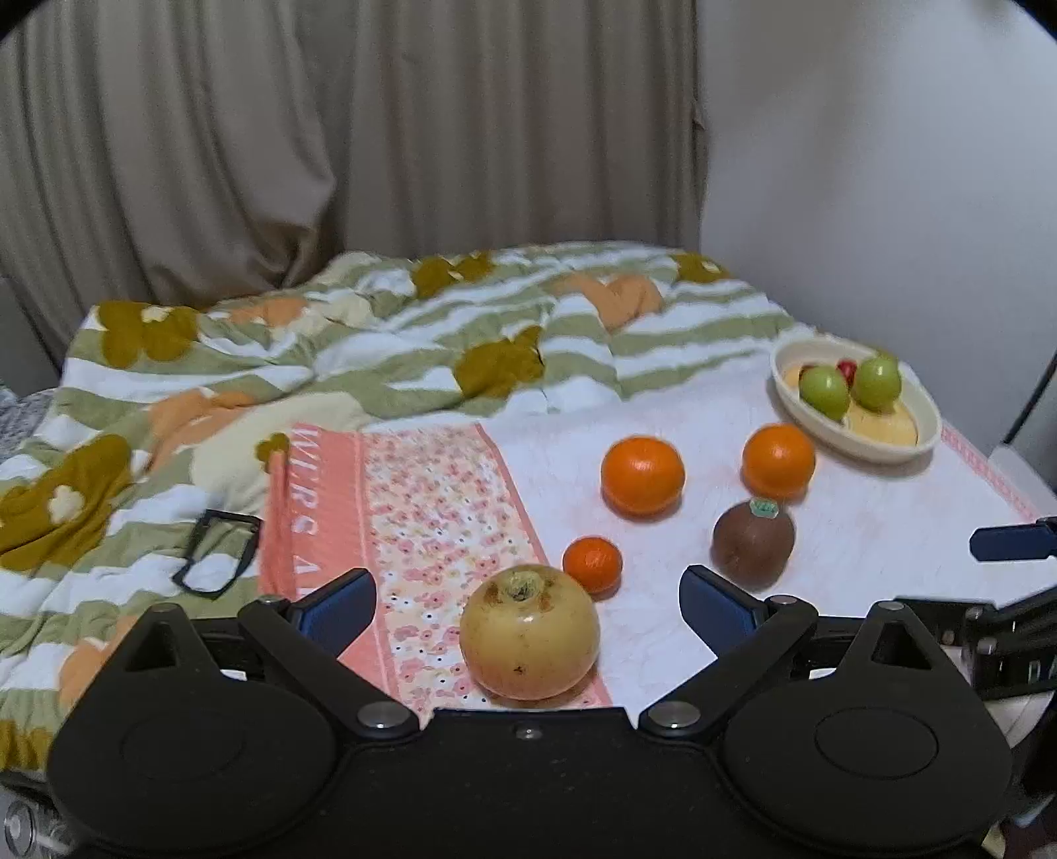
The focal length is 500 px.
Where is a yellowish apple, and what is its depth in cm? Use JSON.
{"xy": [530, 624], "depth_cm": 21.9}
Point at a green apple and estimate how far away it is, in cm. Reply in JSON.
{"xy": [824, 389], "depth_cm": 38.5}
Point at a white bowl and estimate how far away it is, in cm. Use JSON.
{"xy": [809, 350], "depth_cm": 48.0}
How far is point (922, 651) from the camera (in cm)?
6.7
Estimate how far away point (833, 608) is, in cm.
27.2
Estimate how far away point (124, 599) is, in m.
0.475
